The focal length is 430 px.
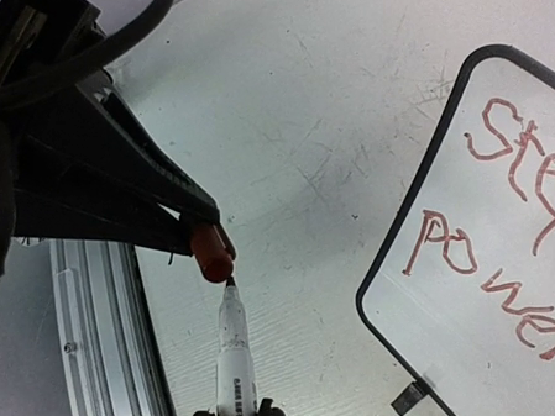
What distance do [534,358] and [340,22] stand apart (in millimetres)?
398

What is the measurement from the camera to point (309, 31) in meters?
0.46

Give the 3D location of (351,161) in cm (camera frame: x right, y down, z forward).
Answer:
(6.7, -4.2, 37.9)

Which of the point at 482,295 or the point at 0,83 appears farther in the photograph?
the point at 482,295

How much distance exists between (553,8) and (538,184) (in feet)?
1.23

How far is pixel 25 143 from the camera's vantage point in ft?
0.36

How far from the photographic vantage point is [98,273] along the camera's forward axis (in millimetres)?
393

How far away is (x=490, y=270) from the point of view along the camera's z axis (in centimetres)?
20.0

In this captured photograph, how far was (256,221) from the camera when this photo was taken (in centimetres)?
38.1

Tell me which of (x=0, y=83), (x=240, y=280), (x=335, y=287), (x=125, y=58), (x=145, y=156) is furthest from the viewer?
(x=125, y=58)

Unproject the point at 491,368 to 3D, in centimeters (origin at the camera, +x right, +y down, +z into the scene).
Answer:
(12.7, 9.2, 21.5)

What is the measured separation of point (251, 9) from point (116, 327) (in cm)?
41.3

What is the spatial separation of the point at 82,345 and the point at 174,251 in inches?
11.01

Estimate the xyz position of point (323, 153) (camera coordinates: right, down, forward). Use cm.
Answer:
(4.3, -5.0, 39.0)

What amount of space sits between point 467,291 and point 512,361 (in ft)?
0.16

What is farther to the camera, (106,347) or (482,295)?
(106,347)

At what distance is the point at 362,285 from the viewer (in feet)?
0.94

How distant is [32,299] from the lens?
0.41 m

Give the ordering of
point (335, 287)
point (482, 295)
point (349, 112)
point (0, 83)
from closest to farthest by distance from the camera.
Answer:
point (0, 83)
point (482, 295)
point (335, 287)
point (349, 112)

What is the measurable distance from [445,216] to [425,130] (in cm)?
18.0

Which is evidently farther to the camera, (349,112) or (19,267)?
(19,267)

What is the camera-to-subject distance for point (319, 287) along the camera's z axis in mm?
341

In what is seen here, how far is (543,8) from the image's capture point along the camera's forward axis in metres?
0.39
